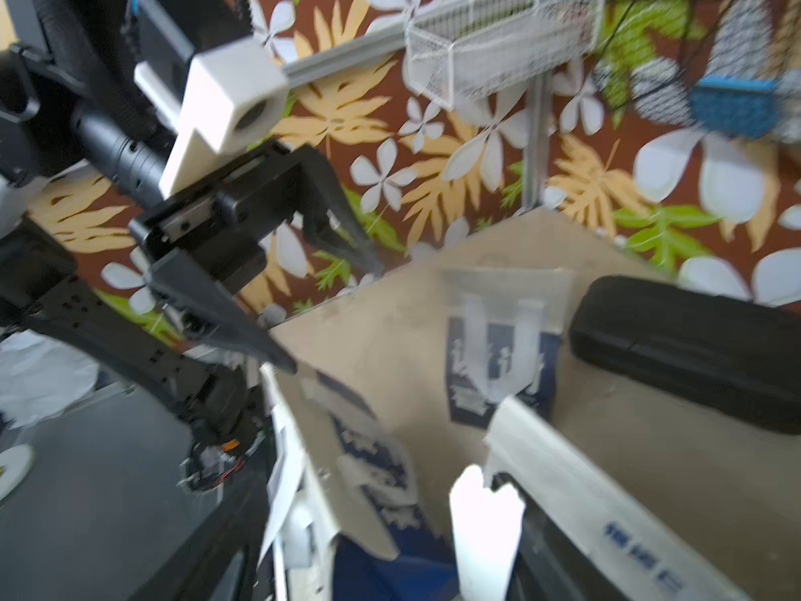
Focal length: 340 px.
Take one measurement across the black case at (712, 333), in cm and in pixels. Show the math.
True size ≈ 13.9 cm
Edge pixels: (689, 399), (726, 297)
Apparent size = √((726 − 689)² + (399 − 297)²) = 109 px
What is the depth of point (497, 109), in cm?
72.0
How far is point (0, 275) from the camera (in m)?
0.35
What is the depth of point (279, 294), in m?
0.78
